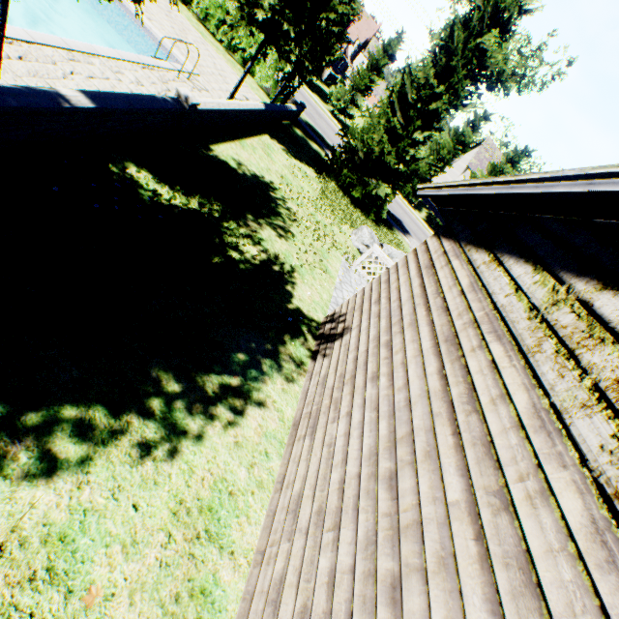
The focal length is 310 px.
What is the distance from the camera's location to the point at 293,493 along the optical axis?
3887 mm

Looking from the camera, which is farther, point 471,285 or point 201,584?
point 471,285

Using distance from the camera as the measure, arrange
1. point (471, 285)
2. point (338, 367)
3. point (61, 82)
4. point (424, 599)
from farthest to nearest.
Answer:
point (61, 82), point (338, 367), point (471, 285), point (424, 599)

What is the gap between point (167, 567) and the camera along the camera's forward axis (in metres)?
3.07

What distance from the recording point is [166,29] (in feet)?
39.4

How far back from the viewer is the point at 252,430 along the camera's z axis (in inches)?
181

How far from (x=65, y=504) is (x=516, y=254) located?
544 cm

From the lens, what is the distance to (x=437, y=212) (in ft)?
23.6

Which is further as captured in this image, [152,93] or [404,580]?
[152,93]

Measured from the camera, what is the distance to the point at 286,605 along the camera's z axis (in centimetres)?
284

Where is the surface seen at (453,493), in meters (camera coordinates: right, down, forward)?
(1.11, 1.43, 2.40)

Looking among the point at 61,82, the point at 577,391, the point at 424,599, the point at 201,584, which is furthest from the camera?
the point at 61,82

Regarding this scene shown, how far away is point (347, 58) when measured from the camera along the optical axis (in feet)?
209

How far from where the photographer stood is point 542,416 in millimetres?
2299

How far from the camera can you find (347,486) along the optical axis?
3277 millimetres

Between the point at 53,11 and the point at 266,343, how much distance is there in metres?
13.4

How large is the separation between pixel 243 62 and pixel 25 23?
1127 cm

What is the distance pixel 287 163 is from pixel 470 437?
42.2 feet

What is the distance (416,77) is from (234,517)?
16.7 meters

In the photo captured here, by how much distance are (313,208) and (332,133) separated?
17645 mm

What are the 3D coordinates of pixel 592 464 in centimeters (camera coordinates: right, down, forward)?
(173, 95, 189)

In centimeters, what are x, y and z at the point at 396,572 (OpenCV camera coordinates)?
(65, 197, 232)

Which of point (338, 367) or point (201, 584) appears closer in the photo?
point (201, 584)
